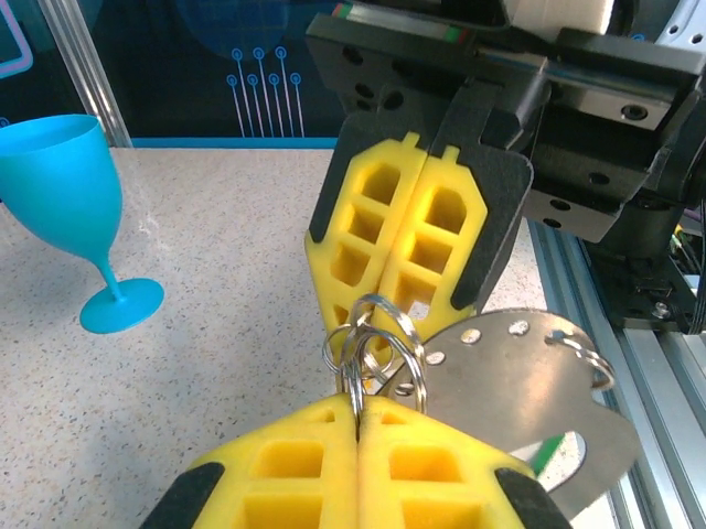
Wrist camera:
Point (x=646, y=284) and point (x=627, y=429): which is further from the camera?
Answer:
point (x=646, y=284)
Assess if point (x=30, y=182) is at a larger distance from the camera than point (x=502, y=144). Answer yes or no.
Answer:
yes
I need to know which of point (x=238, y=161) and point (x=687, y=344) is farther from the camera.
Answer:
point (x=238, y=161)
At what distance from the camera does point (x=125, y=398) appear (cm)?
Answer:
31.8 cm
